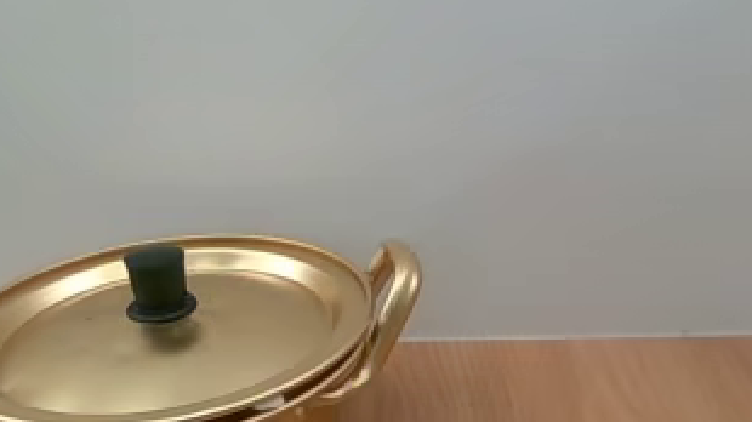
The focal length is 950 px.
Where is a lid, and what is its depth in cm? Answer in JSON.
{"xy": [127, 340], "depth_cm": 35.5}
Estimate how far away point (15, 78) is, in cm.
45.2
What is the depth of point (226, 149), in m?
0.465
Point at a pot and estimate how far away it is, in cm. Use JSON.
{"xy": [154, 386], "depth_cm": 32.4}
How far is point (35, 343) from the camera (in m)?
0.365
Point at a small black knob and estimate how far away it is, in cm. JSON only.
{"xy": [158, 280], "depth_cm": 35.9}
